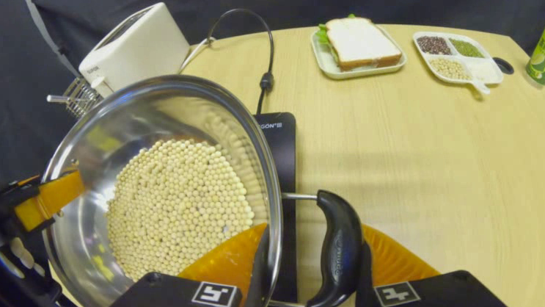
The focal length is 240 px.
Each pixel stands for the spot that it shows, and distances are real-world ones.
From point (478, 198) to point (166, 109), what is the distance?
1.209ft

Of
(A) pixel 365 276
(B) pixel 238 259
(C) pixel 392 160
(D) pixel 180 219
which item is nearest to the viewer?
(A) pixel 365 276

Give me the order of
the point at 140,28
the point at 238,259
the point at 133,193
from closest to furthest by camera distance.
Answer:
the point at 238,259, the point at 133,193, the point at 140,28

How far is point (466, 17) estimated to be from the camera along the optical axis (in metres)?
0.387

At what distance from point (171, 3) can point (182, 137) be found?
1.563ft

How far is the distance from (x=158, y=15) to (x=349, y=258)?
50.7 centimetres

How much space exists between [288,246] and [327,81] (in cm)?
28.1

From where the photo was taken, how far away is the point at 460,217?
19.9 cm

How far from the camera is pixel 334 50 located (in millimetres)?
331

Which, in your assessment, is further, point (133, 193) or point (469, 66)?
point (469, 66)

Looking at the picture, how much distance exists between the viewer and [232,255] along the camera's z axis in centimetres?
10.7

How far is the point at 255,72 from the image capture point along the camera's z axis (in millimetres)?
392

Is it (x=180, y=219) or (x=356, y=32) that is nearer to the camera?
(x=180, y=219)

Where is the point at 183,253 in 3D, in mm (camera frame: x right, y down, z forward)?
(-83, 102, 185)

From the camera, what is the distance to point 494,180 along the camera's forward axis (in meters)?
0.200

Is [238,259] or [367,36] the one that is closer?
[238,259]

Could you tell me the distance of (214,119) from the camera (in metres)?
0.197

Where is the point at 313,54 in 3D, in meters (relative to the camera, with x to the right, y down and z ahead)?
(0.070, -0.201, 0.387)

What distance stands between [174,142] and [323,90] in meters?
0.228

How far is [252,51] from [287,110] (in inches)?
7.76

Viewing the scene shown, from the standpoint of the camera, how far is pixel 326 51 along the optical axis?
37.0 centimetres

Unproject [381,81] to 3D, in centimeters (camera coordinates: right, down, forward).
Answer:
(16.9, -12.7, 32.3)

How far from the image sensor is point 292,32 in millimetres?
440
